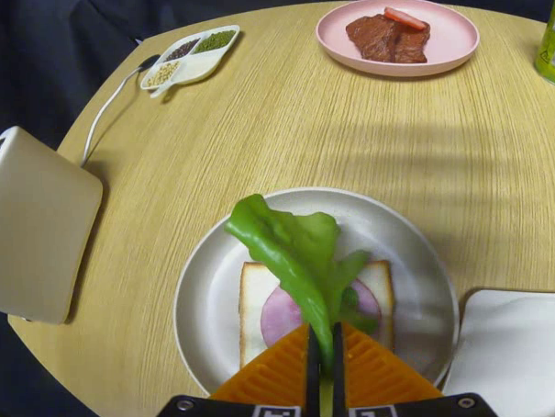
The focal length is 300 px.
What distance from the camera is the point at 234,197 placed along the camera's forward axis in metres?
0.279

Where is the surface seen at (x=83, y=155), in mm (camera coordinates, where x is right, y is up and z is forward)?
(-319, 94, 409)

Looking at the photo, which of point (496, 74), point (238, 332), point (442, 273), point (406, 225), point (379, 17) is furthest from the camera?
point (379, 17)

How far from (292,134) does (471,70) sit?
22.6 cm

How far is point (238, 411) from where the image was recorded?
0.068 metres

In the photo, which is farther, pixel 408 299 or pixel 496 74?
pixel 496 74

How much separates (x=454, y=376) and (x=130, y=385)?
299mm

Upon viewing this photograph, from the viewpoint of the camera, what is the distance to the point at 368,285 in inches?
7.19

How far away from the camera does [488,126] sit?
0.221 m

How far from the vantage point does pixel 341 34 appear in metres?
0.334

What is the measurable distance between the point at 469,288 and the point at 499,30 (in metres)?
0.420

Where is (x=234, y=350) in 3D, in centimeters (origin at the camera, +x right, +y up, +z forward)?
(-3.7, -12.3, 20.6)

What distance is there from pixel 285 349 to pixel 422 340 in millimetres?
107

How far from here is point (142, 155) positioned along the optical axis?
36.0cm

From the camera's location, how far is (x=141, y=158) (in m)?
0.358

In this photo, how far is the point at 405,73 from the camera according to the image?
0.849 feet

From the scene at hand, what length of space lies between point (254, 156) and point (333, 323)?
20.5 centimetres

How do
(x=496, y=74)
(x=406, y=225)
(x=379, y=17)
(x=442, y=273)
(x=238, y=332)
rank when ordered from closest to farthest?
(x=442, y=273) < (x=406, y=225) < (x=238, y=332) < (x=496, y=74) < (x=379, y=17)

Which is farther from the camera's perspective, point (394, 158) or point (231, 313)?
point (394, 158)

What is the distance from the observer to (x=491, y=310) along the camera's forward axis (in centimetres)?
16.0

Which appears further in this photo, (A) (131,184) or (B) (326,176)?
(A) (131,184)

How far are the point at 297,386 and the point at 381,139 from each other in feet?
0.777

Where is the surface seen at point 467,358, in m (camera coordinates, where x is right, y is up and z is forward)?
(0.125, -0.121, 0.152)
